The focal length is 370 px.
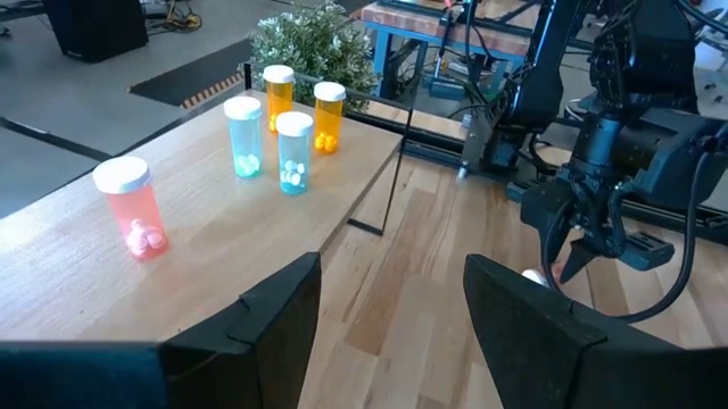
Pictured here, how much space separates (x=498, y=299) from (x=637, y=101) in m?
0.339

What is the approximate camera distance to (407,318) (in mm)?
397

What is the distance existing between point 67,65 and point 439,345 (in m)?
3.395

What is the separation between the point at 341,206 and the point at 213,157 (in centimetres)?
12.8

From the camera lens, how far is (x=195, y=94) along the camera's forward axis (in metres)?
2.524

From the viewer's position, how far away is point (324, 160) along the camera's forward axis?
34.3cm

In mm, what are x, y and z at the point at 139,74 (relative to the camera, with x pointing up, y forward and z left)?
(973, 2664, 1658)

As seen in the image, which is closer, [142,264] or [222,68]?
[142,264]

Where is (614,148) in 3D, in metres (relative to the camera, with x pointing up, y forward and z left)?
(0.055, 0.341, -0.232)

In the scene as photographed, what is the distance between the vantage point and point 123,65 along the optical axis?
275.2cm

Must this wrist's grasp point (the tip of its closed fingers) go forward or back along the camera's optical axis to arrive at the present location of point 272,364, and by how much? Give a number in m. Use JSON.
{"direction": "back", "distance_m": 0.047}

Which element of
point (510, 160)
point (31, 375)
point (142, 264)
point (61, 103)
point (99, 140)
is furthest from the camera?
point (61, 103)

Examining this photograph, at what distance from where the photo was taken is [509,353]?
8.3cm

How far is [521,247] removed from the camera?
0.506 meters

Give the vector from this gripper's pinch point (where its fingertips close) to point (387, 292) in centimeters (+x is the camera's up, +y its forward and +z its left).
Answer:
(-7.8, 31.2, -1.4)

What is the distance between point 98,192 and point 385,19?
1.507m

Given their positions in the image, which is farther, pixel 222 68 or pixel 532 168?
pixel 222 68

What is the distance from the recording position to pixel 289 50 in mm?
475

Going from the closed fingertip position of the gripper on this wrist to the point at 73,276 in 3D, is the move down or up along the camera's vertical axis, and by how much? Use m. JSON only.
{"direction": "down", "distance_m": 0.022}

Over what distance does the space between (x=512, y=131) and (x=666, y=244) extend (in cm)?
28.6

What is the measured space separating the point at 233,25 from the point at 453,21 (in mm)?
2949

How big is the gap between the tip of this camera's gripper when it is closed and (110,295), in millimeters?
190

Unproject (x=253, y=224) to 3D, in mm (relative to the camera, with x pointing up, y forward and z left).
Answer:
(-12, 269, 83)

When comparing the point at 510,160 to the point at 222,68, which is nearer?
the point at 510,160

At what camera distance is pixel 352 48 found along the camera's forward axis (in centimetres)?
50.7

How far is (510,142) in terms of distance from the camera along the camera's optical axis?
0.593 meters

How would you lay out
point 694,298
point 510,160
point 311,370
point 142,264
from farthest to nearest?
point 510,160 > point 694,298 > point 311,370 > point 142,264
